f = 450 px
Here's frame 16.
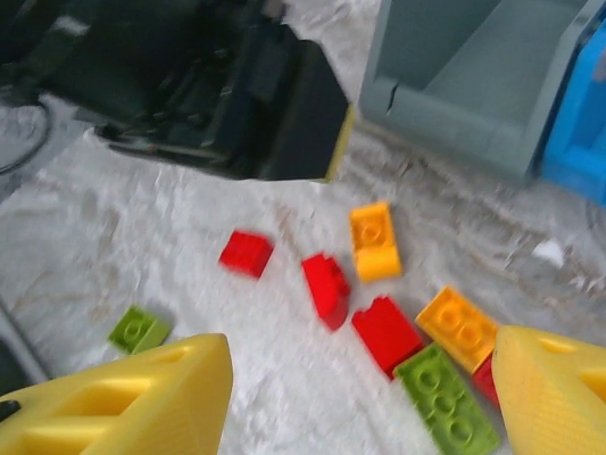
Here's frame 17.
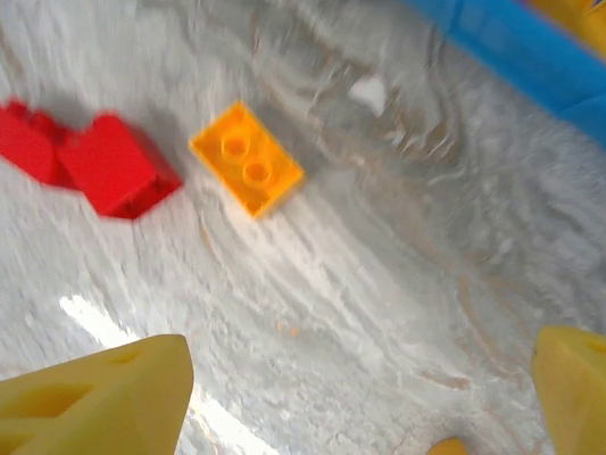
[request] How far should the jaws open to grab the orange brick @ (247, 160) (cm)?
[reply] 3.1 centimeters, roughly.
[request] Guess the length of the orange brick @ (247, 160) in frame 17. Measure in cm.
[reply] Around 4.9 centimeters long.
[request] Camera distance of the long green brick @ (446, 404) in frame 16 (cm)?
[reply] The camera is 25.8 centimeters from the long green brick @ (446, 404) in frame 16.
